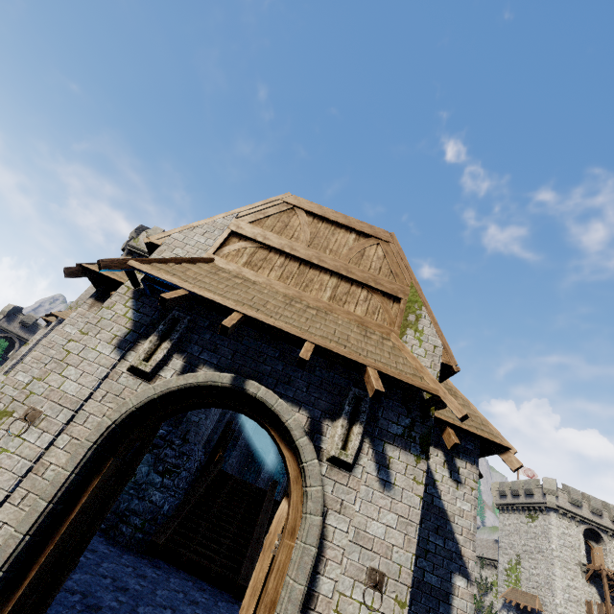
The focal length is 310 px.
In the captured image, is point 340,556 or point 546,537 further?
point 546,537

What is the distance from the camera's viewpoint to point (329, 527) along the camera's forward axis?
4422 mm

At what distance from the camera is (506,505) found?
44156 mm

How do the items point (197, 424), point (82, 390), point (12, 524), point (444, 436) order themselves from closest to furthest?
point (12, 524)
point (82, 390)
point (444, 436)
point (197, 424)

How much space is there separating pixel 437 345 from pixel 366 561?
3.93m

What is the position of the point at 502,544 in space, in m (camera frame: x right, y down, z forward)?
(27.07, 32.92, 42.56)

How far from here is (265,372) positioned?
5.52m

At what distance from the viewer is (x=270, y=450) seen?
3444 centimetres

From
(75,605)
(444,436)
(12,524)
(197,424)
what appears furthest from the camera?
(197,424)

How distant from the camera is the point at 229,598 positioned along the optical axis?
946 cm

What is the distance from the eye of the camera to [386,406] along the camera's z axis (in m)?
5.48

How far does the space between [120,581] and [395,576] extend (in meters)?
6.67

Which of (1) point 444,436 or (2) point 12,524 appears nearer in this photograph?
(2) point 12,524

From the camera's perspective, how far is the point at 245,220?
7.52 m

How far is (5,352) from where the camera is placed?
47219 millimetres

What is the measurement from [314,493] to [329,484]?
41 centimetres

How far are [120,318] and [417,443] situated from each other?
5692mm

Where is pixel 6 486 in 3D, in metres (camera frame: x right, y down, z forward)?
(-3.99, 2.38, 4.07)

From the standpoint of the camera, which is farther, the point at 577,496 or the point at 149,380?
the point at 577,496

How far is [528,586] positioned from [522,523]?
261 inches

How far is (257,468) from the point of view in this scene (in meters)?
33.6

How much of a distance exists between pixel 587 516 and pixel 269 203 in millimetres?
53769

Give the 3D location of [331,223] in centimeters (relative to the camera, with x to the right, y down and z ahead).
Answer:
(64, -220, 803)
